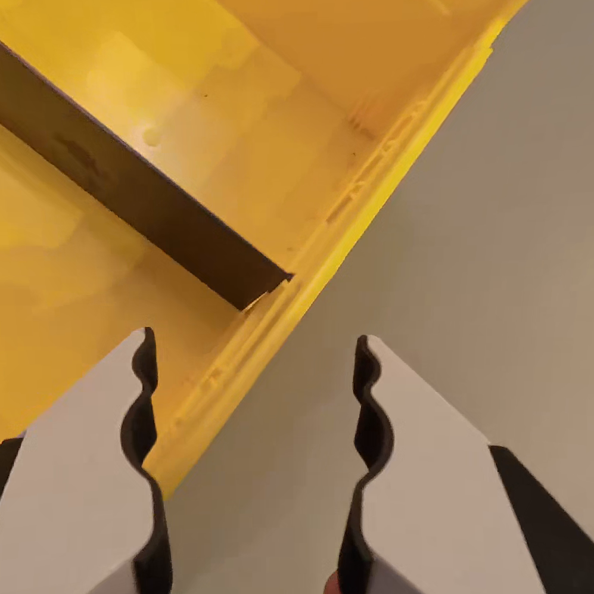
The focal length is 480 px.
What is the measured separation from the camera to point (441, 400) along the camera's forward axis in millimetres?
104

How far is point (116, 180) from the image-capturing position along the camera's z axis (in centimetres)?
20.8

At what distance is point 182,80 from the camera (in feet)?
0.902

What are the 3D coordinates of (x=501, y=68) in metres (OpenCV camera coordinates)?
(0.125, -0.136, 0.344)

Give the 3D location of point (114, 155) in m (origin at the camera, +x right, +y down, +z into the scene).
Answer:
(-0.071, -0.052, 0.192)

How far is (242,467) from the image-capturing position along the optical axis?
231 millimetres

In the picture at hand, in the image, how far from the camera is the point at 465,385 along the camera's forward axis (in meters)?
0.280

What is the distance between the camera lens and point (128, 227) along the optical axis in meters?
0.248

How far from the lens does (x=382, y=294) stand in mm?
280

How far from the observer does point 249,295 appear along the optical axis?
22.1 cm

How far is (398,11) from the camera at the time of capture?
242 millimetres
